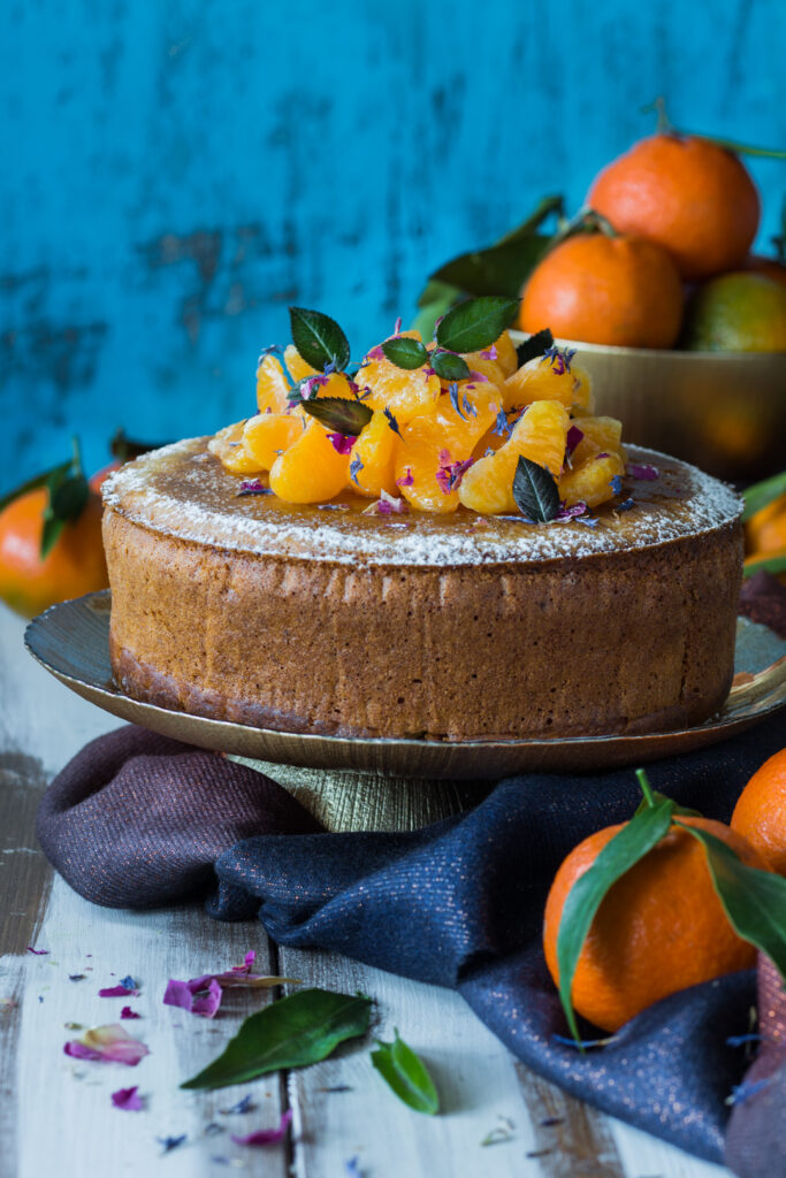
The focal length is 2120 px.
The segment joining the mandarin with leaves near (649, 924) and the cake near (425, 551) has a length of 154 mm.
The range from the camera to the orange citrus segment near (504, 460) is 720 mm.
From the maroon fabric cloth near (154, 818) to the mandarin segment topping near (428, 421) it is 166 mm.
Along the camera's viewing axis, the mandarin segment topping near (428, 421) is 724 mm out.
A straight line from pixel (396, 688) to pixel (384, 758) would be 29 mm long.
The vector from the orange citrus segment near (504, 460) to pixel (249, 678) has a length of 115 mm.
